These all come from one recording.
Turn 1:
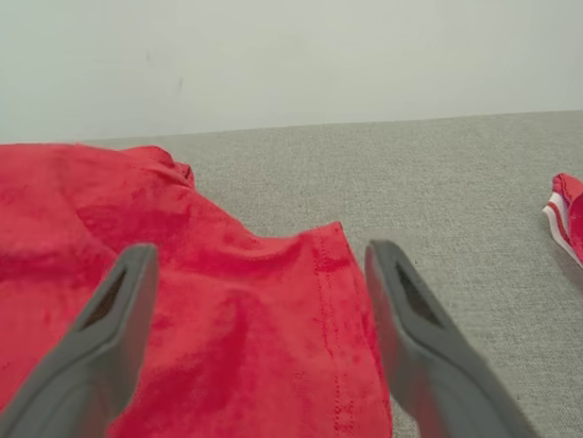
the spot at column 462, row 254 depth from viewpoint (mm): 282
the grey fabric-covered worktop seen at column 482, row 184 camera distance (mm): 347
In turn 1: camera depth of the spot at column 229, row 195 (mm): 351
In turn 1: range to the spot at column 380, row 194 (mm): 342
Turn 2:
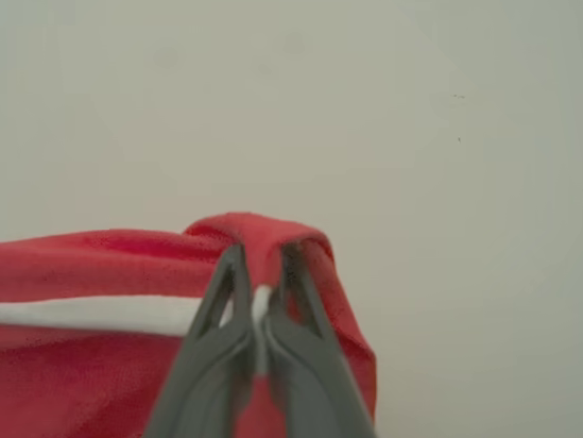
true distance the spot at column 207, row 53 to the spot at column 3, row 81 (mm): 139
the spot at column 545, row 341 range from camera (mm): 322
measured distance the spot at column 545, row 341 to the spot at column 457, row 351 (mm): 54
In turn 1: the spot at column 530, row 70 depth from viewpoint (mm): 636
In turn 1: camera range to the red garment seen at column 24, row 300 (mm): 204
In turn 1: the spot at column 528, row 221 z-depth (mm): 307
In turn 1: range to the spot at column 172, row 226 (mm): 258
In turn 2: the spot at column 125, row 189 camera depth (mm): 312
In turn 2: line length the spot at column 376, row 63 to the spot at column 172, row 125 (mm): 126
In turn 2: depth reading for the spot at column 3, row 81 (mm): 336
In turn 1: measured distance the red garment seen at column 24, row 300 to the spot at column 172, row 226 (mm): 77
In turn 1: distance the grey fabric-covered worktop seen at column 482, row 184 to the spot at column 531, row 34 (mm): 363
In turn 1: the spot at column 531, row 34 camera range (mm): 615
